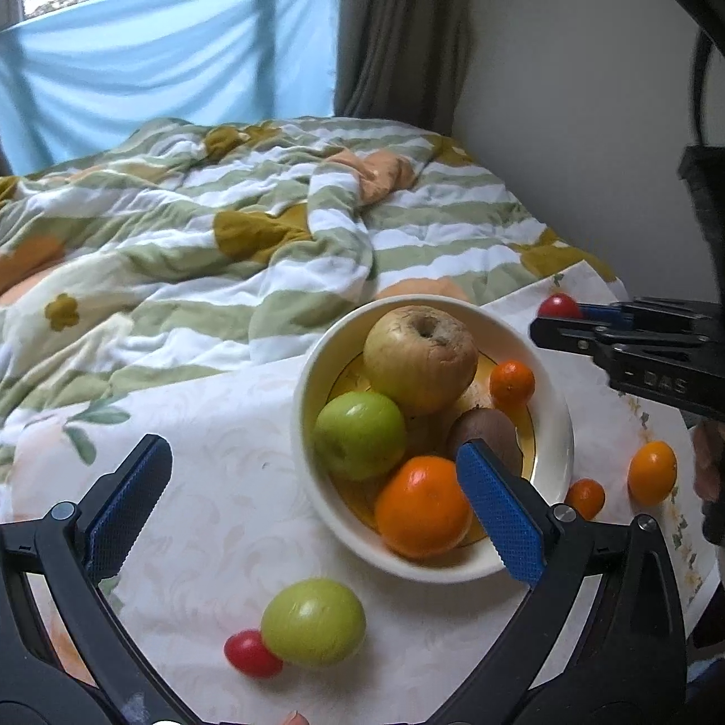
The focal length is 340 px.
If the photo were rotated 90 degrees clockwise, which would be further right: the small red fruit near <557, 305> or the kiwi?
the small red fruit
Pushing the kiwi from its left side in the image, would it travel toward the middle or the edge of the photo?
the edge
